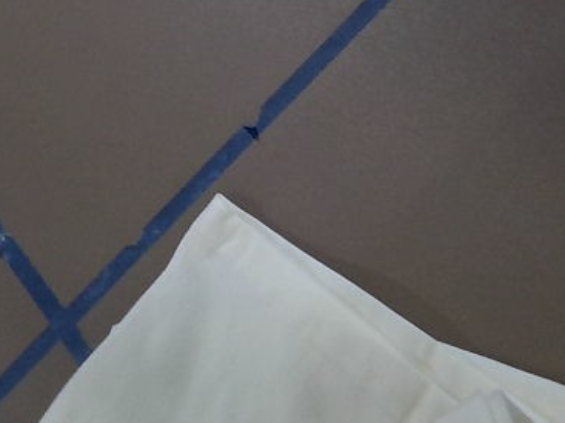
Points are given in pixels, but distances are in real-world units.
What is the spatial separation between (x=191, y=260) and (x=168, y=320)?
28 mm

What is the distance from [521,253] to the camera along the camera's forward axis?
0.896ft

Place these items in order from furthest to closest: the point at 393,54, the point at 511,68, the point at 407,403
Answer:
the point at 393,54, the point at 511,68, the point at 407,403

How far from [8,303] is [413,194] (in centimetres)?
19.9

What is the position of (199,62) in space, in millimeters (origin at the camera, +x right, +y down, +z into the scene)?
(-41, -74, 352)

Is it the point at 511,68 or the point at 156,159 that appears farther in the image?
the point at 156,159

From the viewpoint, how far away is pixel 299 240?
0.304 meters

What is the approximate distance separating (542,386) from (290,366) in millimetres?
96

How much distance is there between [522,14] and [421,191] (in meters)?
0.088

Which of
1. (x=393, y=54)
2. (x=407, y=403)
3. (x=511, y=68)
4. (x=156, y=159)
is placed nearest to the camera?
(x=407, y=403)

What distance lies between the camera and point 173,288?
0.314 m

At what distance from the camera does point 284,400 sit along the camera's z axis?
286 millimetres

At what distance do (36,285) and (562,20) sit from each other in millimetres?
266

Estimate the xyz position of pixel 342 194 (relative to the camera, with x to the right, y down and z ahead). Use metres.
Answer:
(0.026, -0.007, 0.304)

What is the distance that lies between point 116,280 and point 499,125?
18.3 cm

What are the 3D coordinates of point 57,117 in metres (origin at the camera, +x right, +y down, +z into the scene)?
(-0.117, -0.049, 0.373)

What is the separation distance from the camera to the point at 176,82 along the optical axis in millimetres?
353

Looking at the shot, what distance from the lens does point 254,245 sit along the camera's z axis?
0.308 meters

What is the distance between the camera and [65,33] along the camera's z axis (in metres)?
0.387

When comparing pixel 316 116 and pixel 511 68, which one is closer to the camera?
pixel 511 68

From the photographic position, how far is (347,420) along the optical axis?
0.277 metres

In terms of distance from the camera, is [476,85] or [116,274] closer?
[476,85]

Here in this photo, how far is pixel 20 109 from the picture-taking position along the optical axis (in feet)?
1.254
